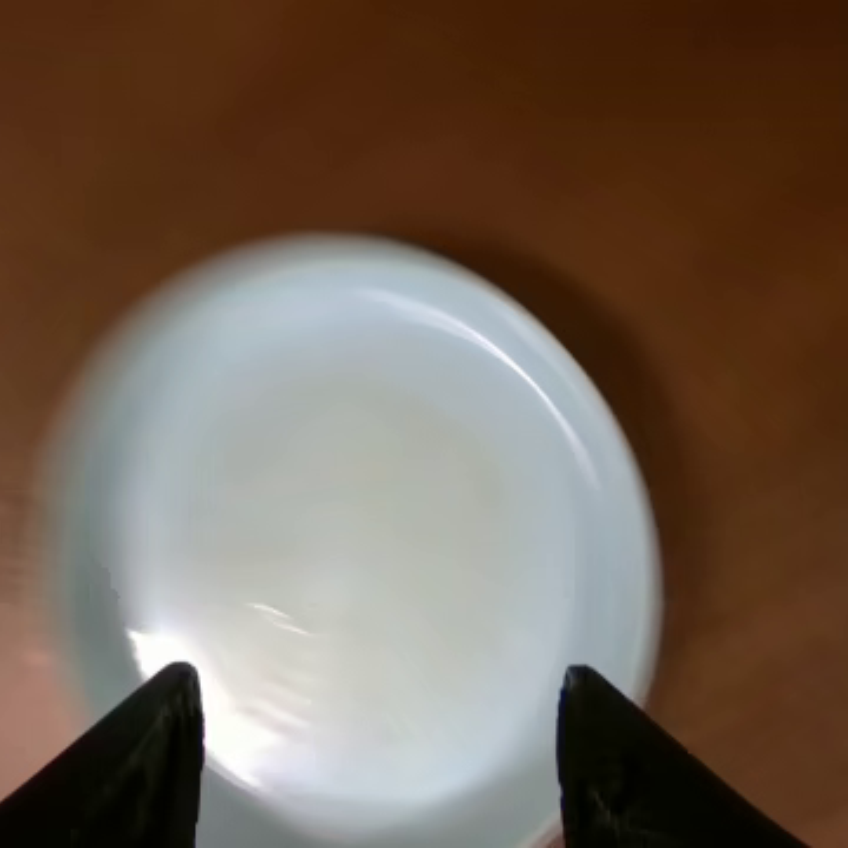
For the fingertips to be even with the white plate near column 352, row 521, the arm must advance 123 mm.
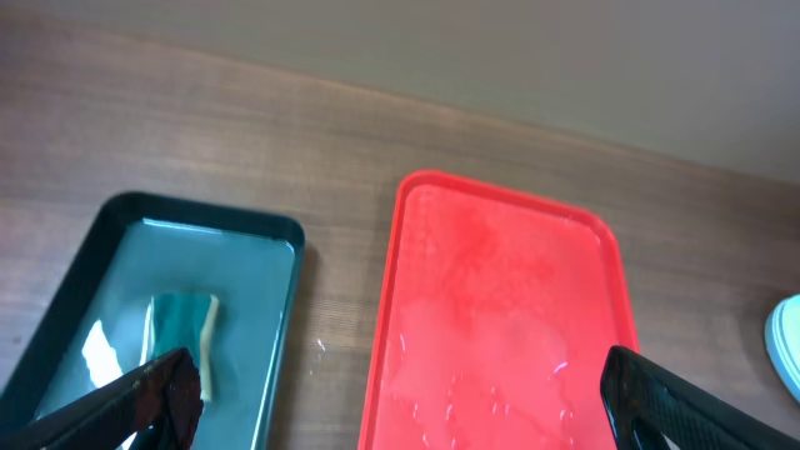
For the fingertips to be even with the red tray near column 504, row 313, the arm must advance 291 mm.
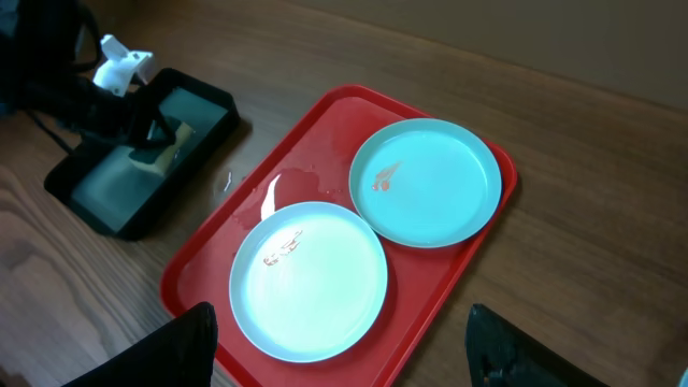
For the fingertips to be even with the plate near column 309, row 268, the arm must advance 271 mm.
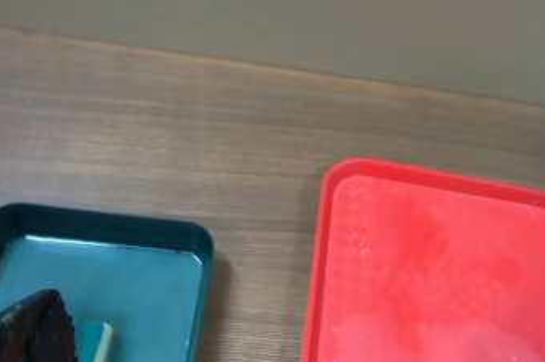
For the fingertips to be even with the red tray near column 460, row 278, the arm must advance 320 mm.
